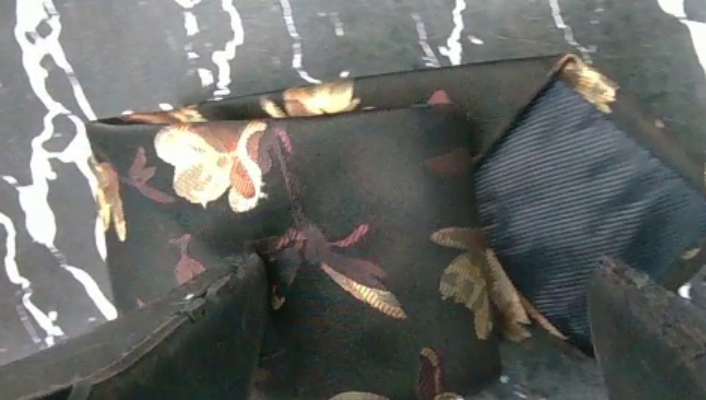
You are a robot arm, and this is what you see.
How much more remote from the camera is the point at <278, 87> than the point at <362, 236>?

approximately 4.8 cm

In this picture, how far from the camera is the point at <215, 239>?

approximately 14.4 cm

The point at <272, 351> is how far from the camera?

approximately 14.7 cm

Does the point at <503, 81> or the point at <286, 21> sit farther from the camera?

the point at <286, 21>

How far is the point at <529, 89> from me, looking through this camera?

approximately 14.9 cm

